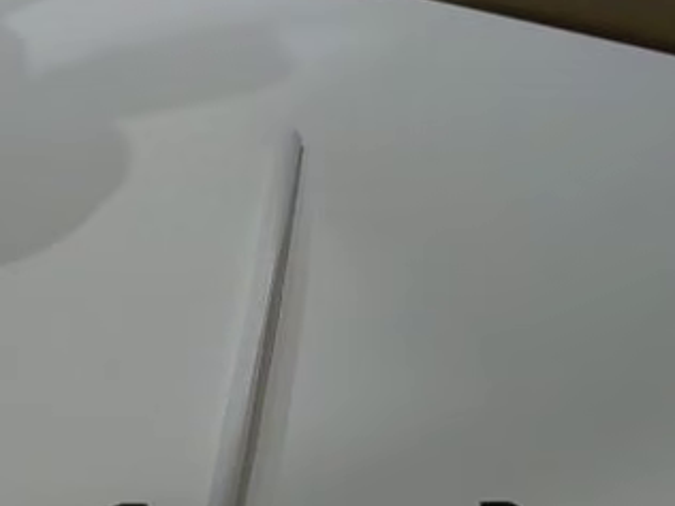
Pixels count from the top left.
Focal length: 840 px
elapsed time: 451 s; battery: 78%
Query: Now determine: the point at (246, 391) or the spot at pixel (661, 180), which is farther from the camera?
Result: the spot at pixel (661, 180)
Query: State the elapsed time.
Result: 451 s
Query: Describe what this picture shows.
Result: A long, thin, pale strip or rod runs up from the bottom edge across a smooth whitish surface, with a grey shadow or reflection at the upper left and a brown area in the top right corner.
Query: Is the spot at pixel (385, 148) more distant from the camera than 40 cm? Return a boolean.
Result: false
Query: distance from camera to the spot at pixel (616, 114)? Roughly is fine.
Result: 32 cm
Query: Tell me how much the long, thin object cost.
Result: The photo can't show what it cost.
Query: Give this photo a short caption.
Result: Thin pale strip on a whitish surface
